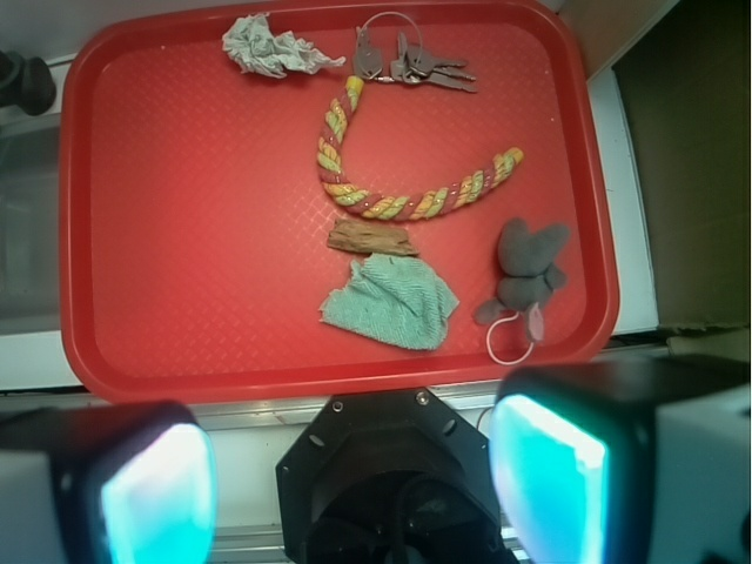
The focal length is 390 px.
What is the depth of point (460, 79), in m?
0.301
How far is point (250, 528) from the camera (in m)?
0.279
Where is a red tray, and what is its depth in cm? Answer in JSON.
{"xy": [200, 270], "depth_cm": 28.6}
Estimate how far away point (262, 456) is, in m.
0.282
